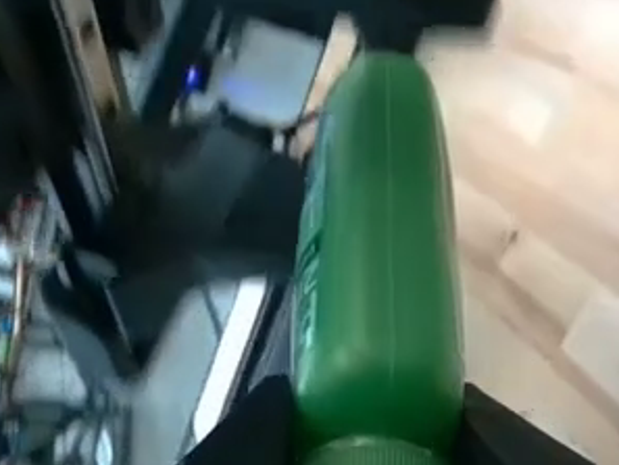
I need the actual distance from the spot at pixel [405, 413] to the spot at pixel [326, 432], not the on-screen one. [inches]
Just about 0.4 in.
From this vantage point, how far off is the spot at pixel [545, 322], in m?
I'd estimate 0.389 m.
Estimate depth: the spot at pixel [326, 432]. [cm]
Close to 8.4 cm.
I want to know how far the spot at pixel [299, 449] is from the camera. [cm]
Looks like 8.6 cm.
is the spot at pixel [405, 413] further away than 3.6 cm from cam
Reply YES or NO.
YES
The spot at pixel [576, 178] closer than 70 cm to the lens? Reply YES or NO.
YES
